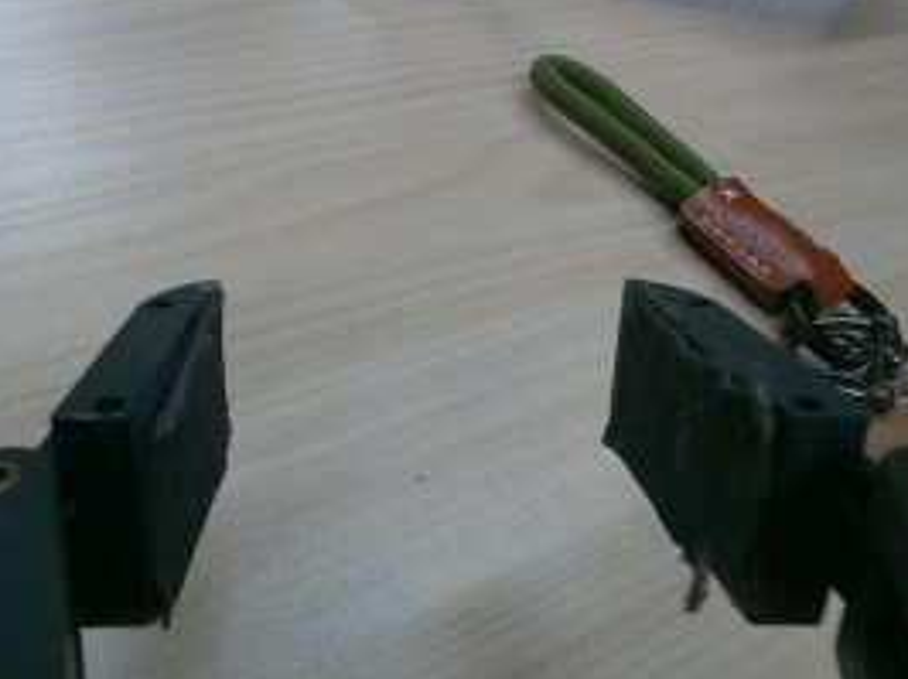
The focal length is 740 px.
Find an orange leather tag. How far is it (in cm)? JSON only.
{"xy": [752, 237], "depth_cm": 17.6}
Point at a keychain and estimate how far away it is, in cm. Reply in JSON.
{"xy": [841, 325], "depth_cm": 16.4}
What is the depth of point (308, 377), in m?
0.143
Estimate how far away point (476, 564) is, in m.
0.123
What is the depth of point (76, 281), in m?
0.149
